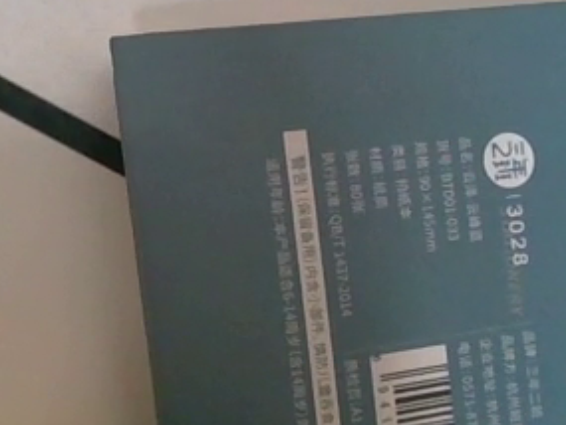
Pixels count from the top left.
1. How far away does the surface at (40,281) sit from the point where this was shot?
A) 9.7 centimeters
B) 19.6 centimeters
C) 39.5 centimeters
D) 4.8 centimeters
A) 9.7 centimeters
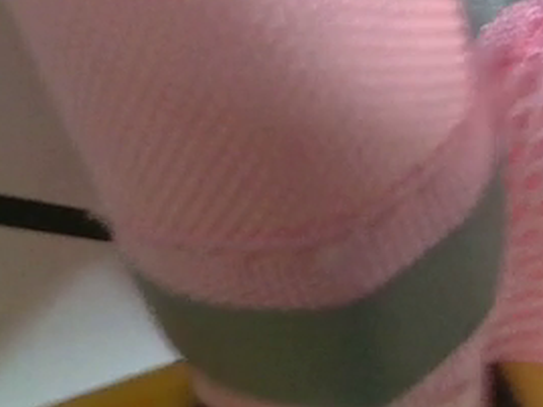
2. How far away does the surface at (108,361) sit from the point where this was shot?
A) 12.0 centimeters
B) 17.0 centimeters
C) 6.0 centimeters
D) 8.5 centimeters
A) 12.0 centimeters
